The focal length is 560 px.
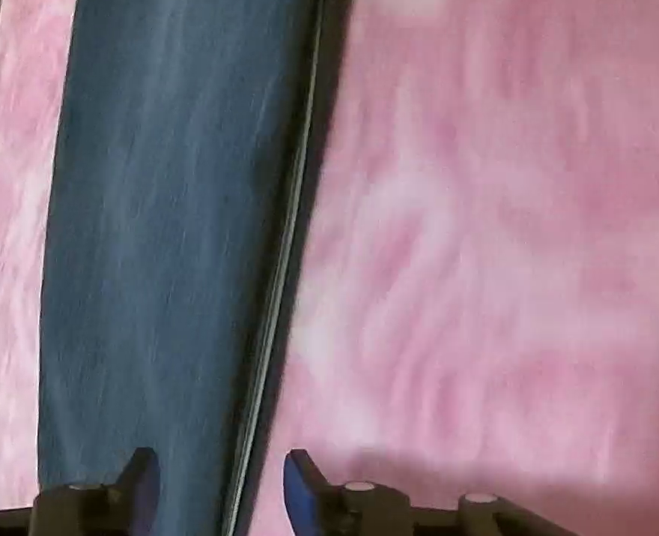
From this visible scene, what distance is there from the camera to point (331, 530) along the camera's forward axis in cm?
9.5

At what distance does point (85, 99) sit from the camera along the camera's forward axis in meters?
0.26

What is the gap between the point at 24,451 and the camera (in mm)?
361

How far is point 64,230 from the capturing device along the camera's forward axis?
0.28 meters

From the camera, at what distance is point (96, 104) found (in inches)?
10.09

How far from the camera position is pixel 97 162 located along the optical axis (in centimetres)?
25.5

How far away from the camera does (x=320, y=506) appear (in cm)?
10.0

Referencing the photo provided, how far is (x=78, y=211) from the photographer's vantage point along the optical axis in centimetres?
26.7

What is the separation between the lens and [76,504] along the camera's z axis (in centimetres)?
8.4
